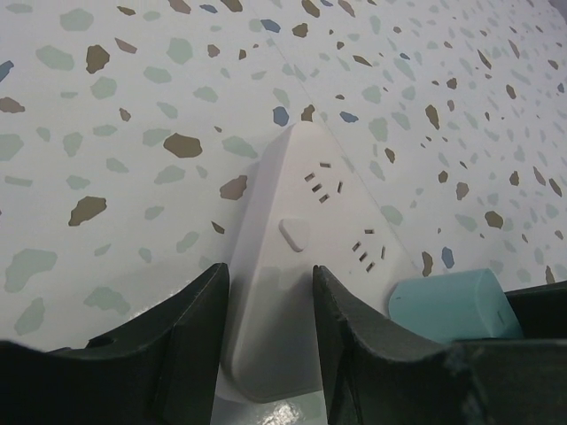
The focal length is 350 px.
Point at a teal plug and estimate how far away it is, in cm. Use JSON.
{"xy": [446, 309], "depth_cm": 14.3}
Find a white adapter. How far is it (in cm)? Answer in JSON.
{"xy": [312, 212], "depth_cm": 16.2}
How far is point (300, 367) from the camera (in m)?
0.14
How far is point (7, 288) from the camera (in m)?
0.15
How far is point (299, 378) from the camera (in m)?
0.14
